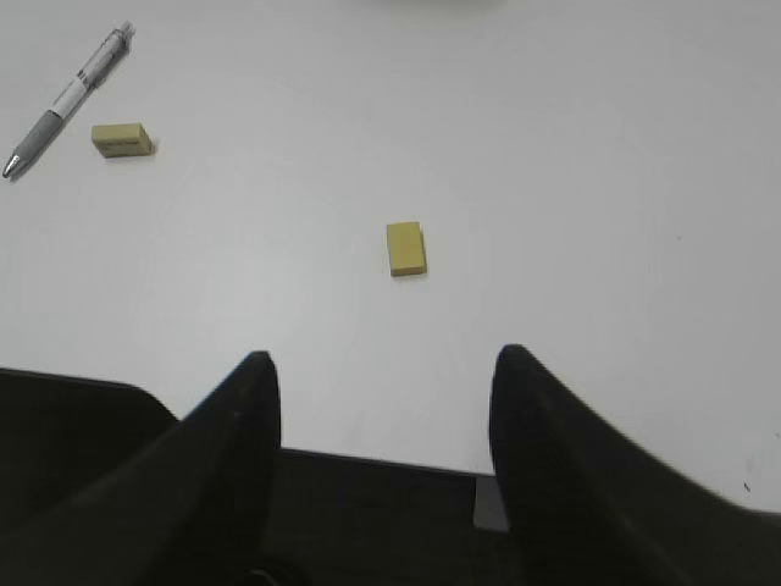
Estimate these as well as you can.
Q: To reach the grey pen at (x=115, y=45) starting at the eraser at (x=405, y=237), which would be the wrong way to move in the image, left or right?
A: Right.
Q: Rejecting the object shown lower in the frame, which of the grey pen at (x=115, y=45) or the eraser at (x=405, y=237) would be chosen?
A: The grey pen.
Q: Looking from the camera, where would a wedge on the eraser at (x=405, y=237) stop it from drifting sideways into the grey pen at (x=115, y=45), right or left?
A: Left.
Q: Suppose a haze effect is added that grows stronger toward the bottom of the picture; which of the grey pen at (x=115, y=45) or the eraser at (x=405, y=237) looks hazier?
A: The eraser.
